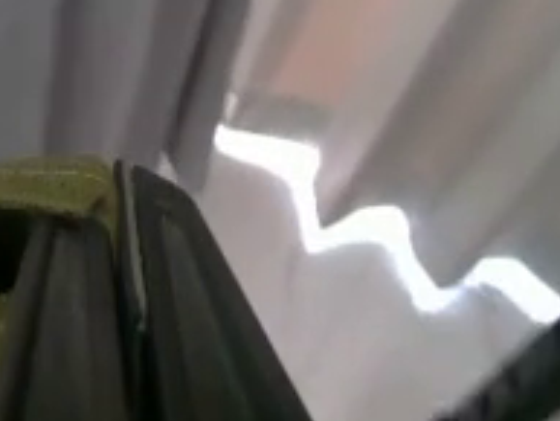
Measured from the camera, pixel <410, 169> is 1.26 m away.
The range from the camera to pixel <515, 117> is 1.16 m.
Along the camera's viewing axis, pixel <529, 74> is 1.12 m out.
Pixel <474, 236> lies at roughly 1.26 m from the camera.
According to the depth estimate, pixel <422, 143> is 1.23 m from the camera.
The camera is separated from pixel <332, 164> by 1.29 m.
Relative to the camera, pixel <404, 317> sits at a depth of 1.31 m.
